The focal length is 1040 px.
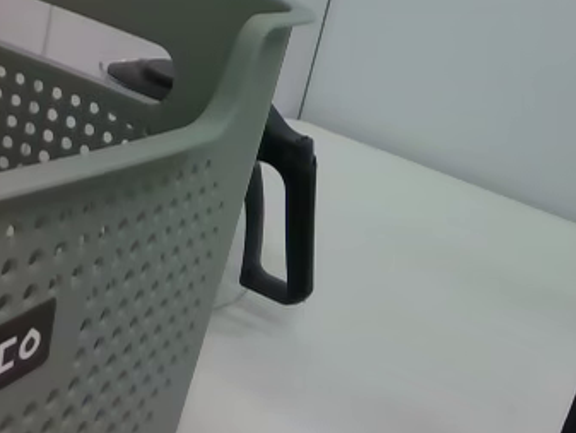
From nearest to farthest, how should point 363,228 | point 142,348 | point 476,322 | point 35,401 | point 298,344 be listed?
point 35,401, point 142,348, point 298,344, point 476,322, point 363,228

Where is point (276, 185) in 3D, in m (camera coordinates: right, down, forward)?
(-0.009, -0.023, 0.769)

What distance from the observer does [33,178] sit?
10.32 inches

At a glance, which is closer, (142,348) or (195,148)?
(195,148)

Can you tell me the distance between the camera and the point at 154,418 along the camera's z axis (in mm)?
404

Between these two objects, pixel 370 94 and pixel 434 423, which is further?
pixel 370 94

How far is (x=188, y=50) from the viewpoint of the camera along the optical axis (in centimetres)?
43.8

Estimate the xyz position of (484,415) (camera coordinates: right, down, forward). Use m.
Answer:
(0.101, 0.103, 0.536)

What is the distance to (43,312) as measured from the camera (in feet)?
0.971

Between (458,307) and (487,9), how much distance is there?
0.349 metres

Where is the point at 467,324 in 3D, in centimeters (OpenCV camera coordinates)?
(11.1, 6.7, 64.0)

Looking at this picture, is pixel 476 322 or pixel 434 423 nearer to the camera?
pixel 434 423

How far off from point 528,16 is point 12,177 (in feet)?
2.323

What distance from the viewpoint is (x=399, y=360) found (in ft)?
1.878

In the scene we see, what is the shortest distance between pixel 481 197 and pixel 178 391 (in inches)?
21.18

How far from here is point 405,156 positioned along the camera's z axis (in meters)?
0.971

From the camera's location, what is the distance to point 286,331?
574mm

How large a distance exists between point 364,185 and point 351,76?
16.2cm

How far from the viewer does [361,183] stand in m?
0.854

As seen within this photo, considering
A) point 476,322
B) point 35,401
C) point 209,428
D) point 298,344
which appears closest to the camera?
point 35,401

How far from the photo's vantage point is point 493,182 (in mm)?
938

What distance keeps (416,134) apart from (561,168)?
0.138 metres

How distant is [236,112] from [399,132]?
636 mm
